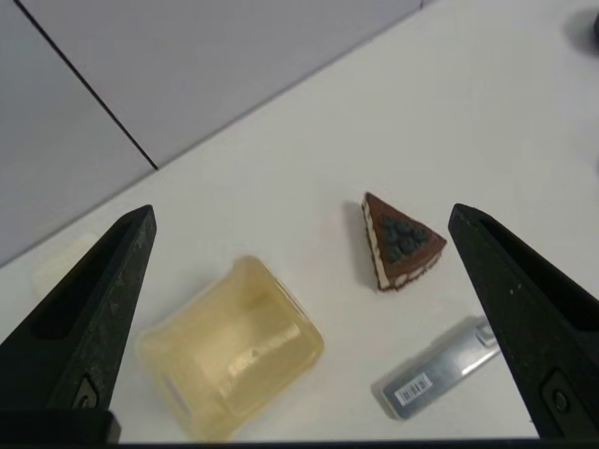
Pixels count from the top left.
Using depth, how far is the yellow box at column 229, row 345 from point column 245, row 25? Tell me briefly. About 12.3 inches, straight-line.
The grey rectangular case at column 438, row 368 is how far from the camera? Answer in a sentence. That's 15.4 inches.
How far does the camera sit from point column 245, row 25? Tell me briefly. 15.1 inches from the camera.
For this image, is the yellow box at column 229, row 345 less than 30 inches away from the camera? yes
Is the triangular chocolate cake slice at column 401, row 249 nearer the camera than point column 576, row 136, or is it the reverse? Reply in plain English. Looks like the triangular chocolate cake slice at column 401, row 249.
